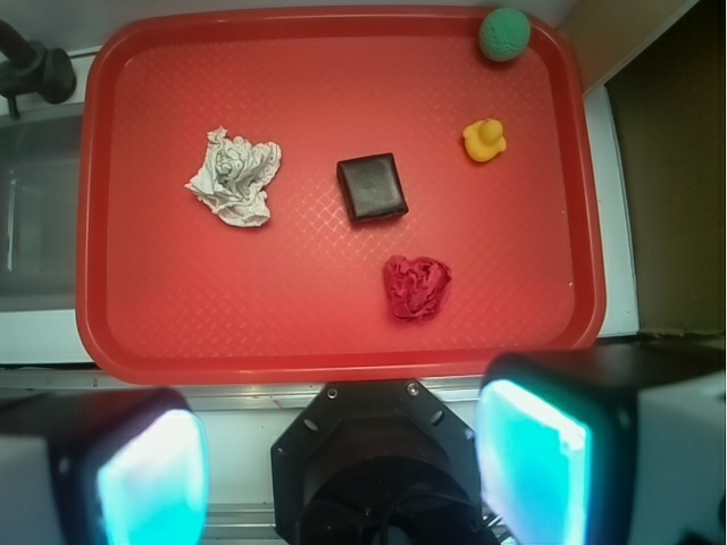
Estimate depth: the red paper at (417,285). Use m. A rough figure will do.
I'd say 0.26 m.
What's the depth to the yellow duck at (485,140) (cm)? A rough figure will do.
It's roughly 28 cm from the lens.
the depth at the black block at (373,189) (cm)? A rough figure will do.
That's 27 cm.
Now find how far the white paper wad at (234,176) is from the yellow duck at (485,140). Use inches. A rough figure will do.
I'd say 7 in.
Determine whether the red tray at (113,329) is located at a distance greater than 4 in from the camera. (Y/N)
Y
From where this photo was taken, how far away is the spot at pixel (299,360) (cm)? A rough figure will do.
Around 27 cm.
